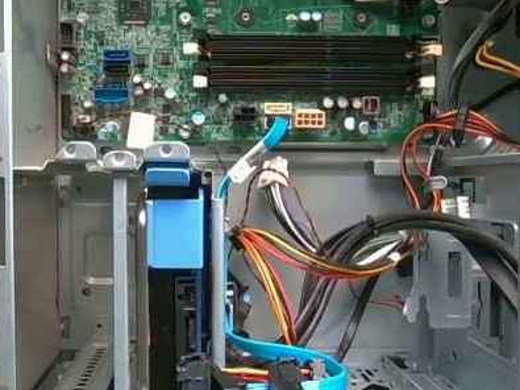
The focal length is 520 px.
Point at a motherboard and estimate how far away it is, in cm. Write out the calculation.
Position in the image: (211, 21)
Endpoints: (59, 9), (436, 9)
Size in pixels = 436 − 59 = 377 px
Real size ≈ 24.4 cm
Distance from the camera = focal length × real size ÷ size in pixels = 520 × 24.4 ÷ 377 = 33.7 cm
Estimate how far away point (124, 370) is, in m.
0.203
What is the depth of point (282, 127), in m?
0.297
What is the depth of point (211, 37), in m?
0.331
